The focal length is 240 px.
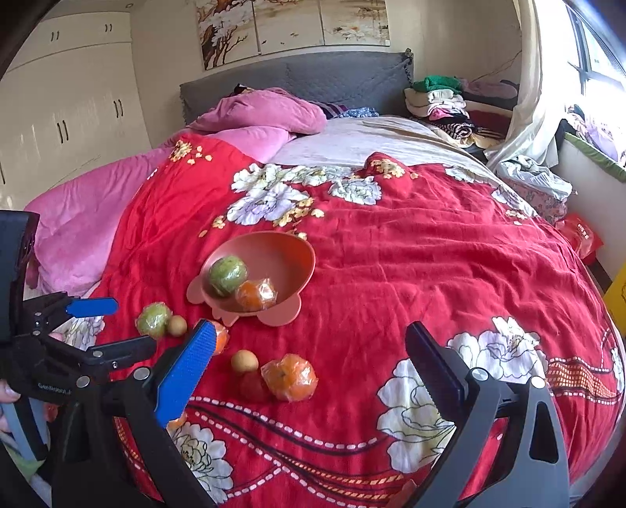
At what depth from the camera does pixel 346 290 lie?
25.5cm

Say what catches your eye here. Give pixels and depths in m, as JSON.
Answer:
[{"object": "bed", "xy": [450, 254], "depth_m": 0.267}]

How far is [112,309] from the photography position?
18.1cm

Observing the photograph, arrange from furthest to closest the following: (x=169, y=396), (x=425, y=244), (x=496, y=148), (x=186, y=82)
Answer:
1. (x=186, y=82)
2. (x=496, y=148)
3. (x=425, y=244)
4. (x=169, y=396)

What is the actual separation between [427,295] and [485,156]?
1.532 meters

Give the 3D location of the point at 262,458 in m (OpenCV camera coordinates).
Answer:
(-0.037, 0.159, 0.137)

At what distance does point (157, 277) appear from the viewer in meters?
0.322

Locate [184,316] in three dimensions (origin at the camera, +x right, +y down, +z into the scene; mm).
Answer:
(-155, 72, 261)

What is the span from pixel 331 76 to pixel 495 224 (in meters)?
1.924

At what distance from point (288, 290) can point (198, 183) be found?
14.21 inches

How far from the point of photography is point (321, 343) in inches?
8.31

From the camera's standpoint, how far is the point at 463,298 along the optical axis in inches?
8.66

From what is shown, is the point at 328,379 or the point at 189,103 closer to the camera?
the point at 328,379

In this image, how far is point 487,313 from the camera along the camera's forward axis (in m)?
0.198

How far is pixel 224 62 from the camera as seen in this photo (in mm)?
1628

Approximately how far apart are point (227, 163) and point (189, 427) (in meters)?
0.548

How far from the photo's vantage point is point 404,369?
175 mm

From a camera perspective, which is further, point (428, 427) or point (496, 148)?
point (496, 148)
